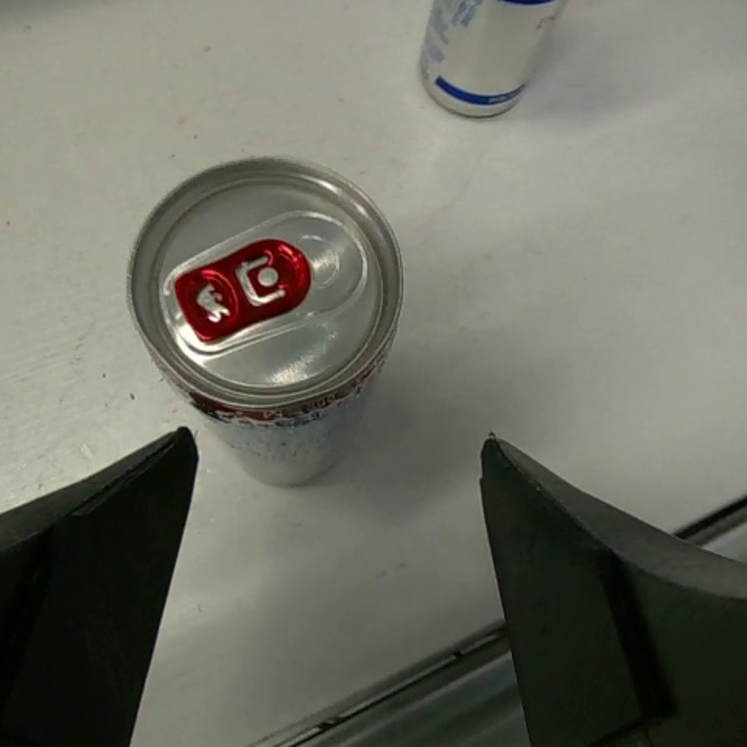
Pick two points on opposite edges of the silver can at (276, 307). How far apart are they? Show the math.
Physical span ≈ 5.2 cm
Endpoints: (181, 390), (382, 216)
Span in the image = sqrt((382 - 181)^2 + (390 - 216)^2) = 266 px
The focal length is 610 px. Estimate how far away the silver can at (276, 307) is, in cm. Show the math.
Distance from the camera = focal length * physical span / span in the image = 610 * 5.2 / 266 = 11.9 cm
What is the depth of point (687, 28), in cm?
31.5
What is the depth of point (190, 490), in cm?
14.9
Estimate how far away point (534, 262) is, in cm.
27.1
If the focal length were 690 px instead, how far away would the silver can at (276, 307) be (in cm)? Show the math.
Distance from the camera = focal length * physical span / span in the image = 690 * 5.2 / 266 = 13.5 cm
